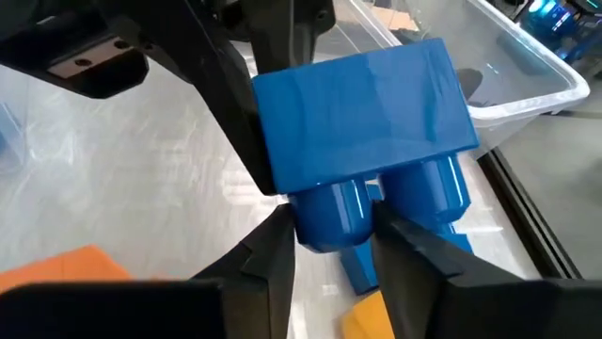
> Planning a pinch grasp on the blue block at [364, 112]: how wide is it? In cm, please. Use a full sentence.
The blue block at [364, 112] measures 3.7 cm across.
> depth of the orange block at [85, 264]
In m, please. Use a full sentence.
Seen from the camera, the orange block at [85, 264] lies at a depth of 0.212 m.
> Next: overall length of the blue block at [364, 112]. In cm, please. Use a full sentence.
The estimated length of the blue block at [364, 112] is 6.2 cm.
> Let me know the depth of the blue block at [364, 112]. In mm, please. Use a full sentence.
The blue block at [364, 112] lies at roughly 93 mm from the camera.
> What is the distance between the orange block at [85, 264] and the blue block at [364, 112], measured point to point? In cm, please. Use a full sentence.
From the orange block at [85, 264] to the blue block at [364, 112] it is 22.4 cm.
